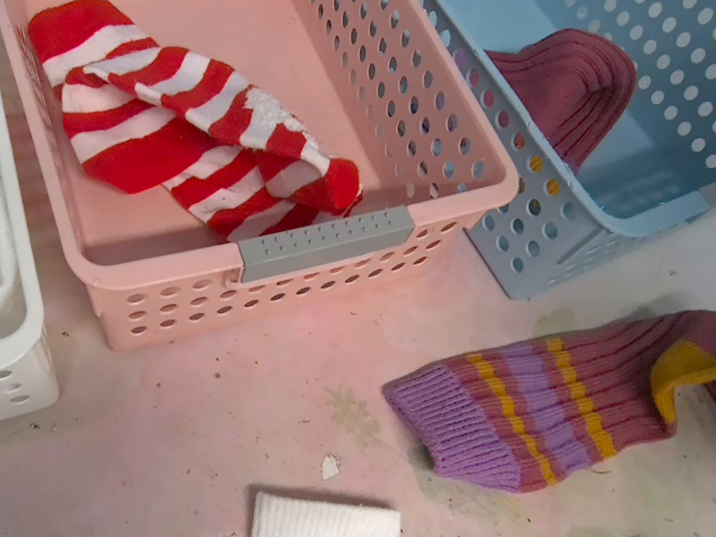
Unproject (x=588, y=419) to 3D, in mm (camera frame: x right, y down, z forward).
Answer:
(126, 82, 315)

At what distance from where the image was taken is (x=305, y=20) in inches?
16.42

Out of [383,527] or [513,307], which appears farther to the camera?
[513,307]

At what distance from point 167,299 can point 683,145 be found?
0.384m

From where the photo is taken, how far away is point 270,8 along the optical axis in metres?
0.418

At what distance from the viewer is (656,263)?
40.9 cm

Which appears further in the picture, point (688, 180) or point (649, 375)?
point (688, 180)

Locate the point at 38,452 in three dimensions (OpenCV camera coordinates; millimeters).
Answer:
(-149, 79, 211)

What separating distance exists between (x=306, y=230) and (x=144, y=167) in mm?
125

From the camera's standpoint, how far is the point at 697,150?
42.9cm

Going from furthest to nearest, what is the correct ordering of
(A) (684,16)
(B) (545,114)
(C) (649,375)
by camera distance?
(A) (684,16) > (B) (545,114) > (C) (649,375)

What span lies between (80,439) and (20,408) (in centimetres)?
3.0

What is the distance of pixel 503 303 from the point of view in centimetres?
34.8

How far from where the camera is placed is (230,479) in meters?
0.236

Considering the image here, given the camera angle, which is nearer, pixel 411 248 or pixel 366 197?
pixel 411 248

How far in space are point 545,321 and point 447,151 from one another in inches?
4.77

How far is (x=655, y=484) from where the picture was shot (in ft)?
1.046

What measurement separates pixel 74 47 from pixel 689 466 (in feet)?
1.400

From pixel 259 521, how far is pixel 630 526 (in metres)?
0.206

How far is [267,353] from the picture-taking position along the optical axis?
10.86 inches

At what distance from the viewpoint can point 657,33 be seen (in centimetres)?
43.5

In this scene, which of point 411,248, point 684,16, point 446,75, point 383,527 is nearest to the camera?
point 383,527

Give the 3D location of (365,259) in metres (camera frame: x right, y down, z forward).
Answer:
(0.001, -0.002, 0.276)
